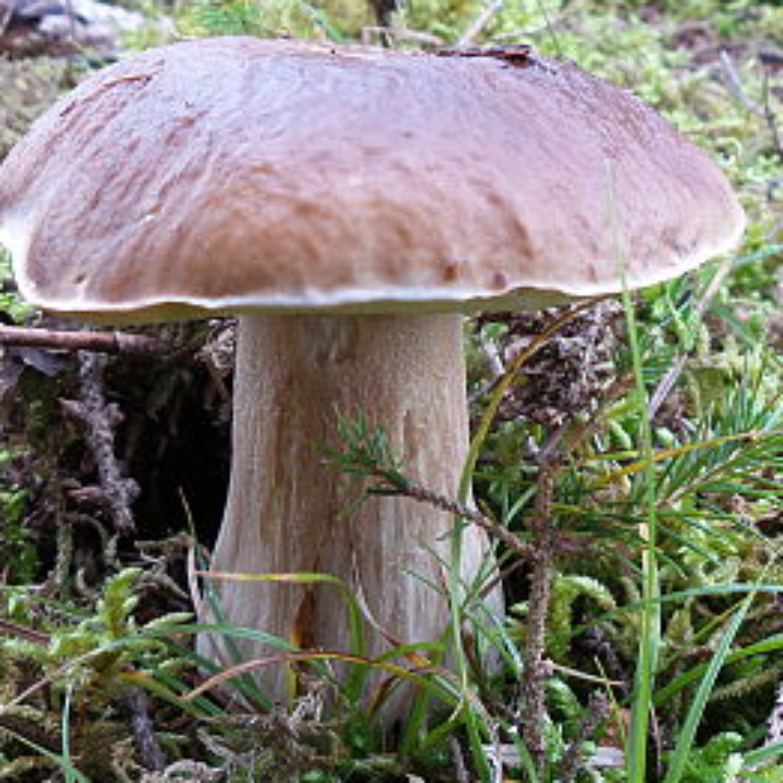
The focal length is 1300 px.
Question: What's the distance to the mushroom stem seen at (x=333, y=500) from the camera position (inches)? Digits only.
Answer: 9.9

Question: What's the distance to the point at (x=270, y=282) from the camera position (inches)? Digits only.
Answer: 7.2

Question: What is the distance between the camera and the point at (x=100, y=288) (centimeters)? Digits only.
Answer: 19.2

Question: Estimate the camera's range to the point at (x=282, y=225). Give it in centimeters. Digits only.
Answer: 18.5

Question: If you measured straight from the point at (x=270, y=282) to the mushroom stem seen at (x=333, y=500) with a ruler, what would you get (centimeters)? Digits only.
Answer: 7.9

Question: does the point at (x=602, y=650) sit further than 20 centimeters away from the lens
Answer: Yes.

